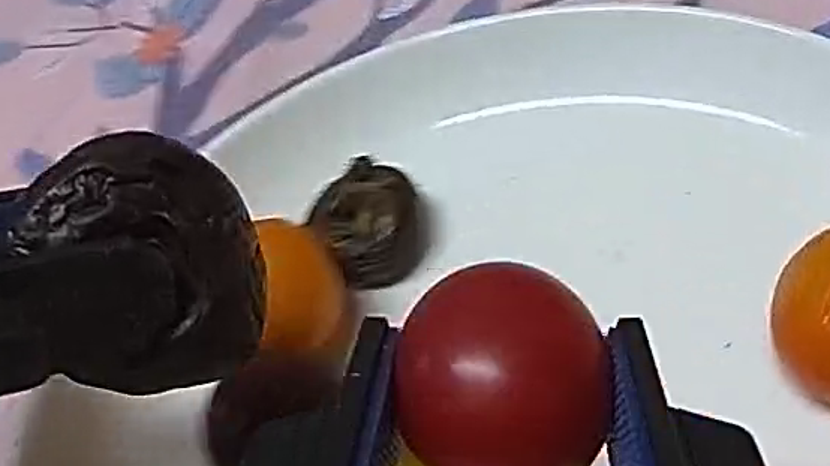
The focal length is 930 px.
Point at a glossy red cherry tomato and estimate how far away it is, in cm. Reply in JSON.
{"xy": [502, 361], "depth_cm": 10.6}
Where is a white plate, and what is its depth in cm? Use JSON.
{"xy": [652, 158], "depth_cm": 26.4}
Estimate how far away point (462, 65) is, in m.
0.29
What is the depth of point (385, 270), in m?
0.25
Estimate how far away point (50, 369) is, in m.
0.11
